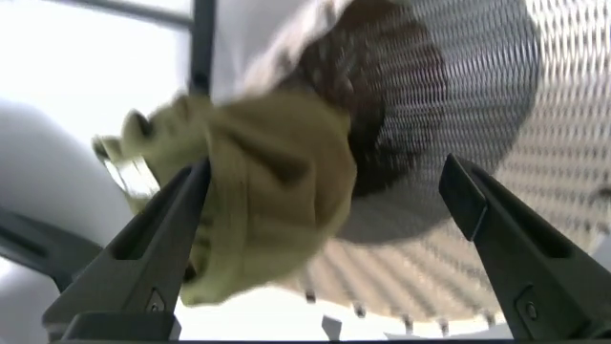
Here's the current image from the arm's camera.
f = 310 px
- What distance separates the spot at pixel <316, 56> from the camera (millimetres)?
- 577 mm
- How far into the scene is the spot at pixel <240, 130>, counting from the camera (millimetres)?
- 150 mm
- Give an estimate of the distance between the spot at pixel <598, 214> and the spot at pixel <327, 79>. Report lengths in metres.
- 0.451 m
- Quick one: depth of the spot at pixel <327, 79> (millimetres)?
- 605 mm
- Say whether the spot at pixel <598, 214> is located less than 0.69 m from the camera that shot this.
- yes
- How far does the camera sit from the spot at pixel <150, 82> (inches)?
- 20.4 in
